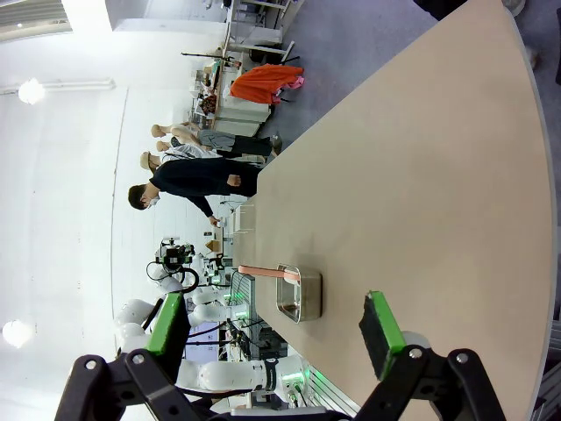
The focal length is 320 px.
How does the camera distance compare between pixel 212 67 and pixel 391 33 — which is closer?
pixel 391 33

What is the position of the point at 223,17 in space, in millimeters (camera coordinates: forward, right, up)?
(3853, -830, 2811)

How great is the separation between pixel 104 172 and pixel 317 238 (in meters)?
4.300

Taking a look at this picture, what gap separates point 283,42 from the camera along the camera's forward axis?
383.6 cm

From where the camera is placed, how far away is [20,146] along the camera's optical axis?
359.0cm

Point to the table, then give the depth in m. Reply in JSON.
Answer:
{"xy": [421, 175], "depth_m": 0.411}

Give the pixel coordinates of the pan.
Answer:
(298, 294)

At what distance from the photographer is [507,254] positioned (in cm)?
26.8

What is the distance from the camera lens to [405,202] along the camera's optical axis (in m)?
0.443

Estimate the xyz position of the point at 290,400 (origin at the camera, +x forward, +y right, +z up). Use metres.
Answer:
(1.067, 0.034, -0.697)

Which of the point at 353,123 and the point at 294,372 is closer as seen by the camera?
the point at 353,123

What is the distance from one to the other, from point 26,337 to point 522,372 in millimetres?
5600

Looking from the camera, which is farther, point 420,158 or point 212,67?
point 212,67

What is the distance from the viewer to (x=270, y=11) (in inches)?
151.20

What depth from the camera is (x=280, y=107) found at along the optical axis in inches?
160.69

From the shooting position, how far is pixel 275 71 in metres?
3.080

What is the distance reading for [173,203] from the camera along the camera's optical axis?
14.425 feet

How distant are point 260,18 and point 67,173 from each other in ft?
11.742

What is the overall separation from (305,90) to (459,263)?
10.427ft
